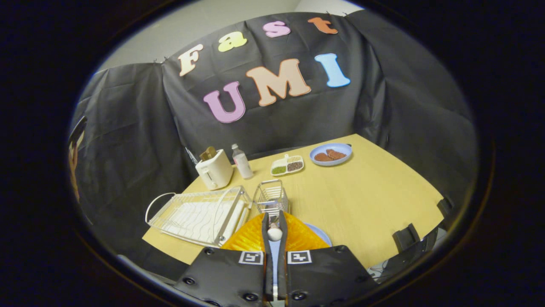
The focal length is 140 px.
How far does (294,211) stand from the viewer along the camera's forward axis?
0.396 metres

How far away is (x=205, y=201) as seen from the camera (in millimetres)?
561

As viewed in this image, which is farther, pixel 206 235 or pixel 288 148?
pixel 288 148

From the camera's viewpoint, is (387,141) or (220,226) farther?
(387,141)

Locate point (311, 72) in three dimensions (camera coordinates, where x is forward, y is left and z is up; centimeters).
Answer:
(69.7, -23.2, 63.0)

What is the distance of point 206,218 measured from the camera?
42.4 cm

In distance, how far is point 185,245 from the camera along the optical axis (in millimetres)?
317

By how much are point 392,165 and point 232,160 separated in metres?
1.021

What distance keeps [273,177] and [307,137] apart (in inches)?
17.14

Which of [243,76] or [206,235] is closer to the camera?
[206,235]

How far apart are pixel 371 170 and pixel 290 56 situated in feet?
2.910

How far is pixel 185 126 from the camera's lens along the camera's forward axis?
96.7 cm

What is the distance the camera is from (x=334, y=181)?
0.455 meters

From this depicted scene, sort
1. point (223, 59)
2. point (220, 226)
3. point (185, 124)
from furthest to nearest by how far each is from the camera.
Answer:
point (185, 124)
point (223, 59)
point (220, 226)

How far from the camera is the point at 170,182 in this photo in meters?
0.867

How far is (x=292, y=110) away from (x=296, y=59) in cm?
42.4

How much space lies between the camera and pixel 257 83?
783 millimetres

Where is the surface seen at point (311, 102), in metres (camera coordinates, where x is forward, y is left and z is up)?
(0.789, -0.230, 0.407)

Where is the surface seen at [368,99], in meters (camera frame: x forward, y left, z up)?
(0.680, -0.609, 0.446)

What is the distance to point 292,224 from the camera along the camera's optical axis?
4.39 inches

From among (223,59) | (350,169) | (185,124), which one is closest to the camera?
(350,169)

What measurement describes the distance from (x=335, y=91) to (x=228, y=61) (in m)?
0.785

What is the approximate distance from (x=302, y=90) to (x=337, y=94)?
22.3cm
